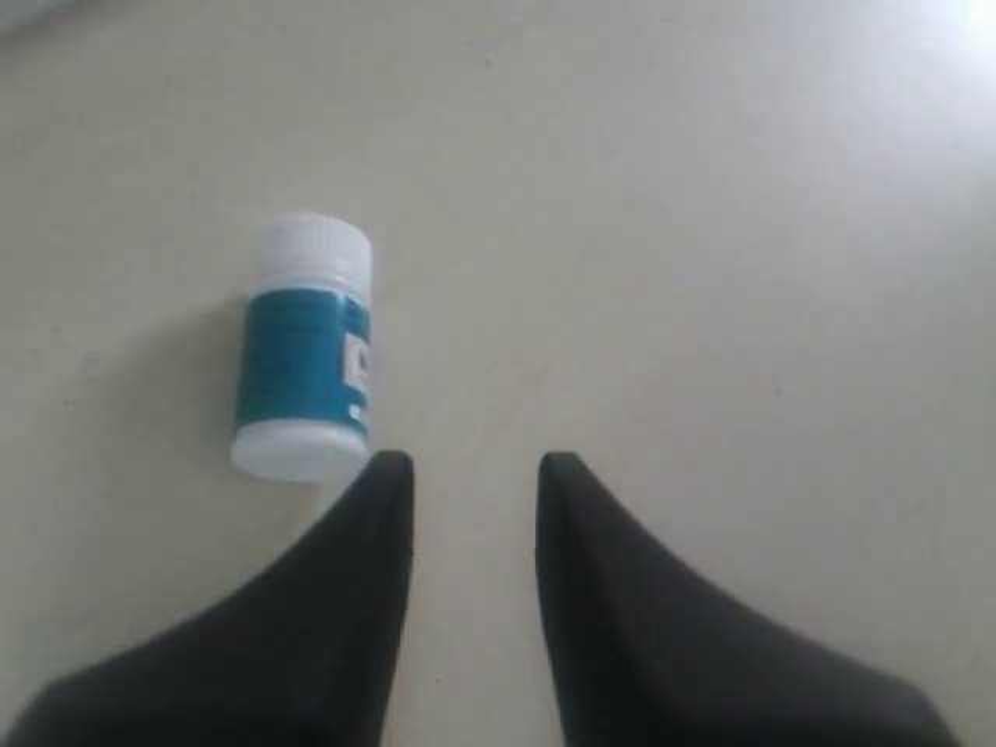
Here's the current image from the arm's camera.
the bottle at 302,382 measured width:
3 centimeters
the bottle at 302,382 size along longest axis:
8 centimeters
